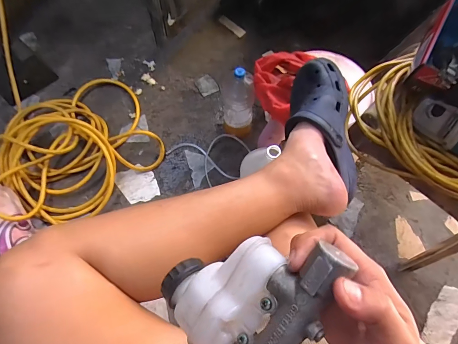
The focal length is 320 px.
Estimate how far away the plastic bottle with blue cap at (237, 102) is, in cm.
103.9
